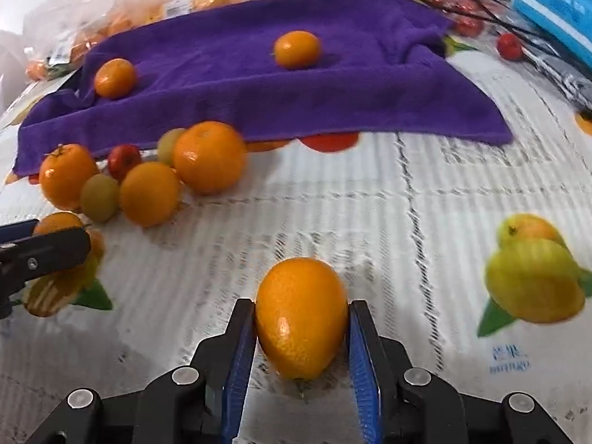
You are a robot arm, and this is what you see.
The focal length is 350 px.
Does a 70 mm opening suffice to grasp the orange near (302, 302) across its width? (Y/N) Y
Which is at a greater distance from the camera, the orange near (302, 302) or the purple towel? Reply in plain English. I'd go with the purple towel.
